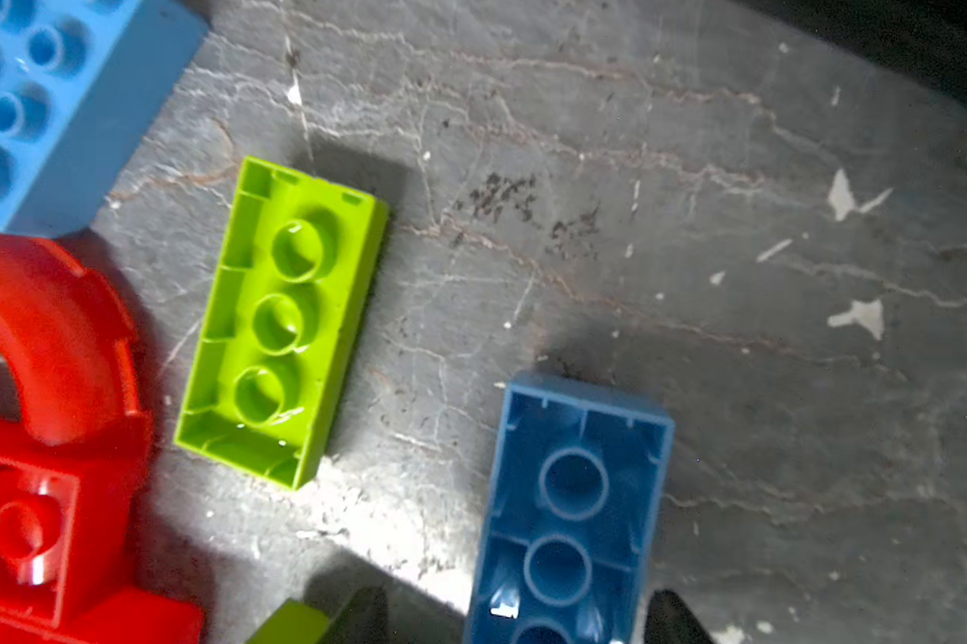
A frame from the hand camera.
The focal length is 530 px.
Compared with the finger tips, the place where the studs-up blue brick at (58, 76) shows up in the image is higher.
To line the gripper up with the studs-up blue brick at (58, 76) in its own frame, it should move 9.8cm to the left and 7.9cm up.
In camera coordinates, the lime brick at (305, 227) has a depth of 11.8cm.
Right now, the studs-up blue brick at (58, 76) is 14.1cm from the gripper tips.
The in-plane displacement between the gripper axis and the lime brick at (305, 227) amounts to 4.5cm to the left and 5.0cm up.
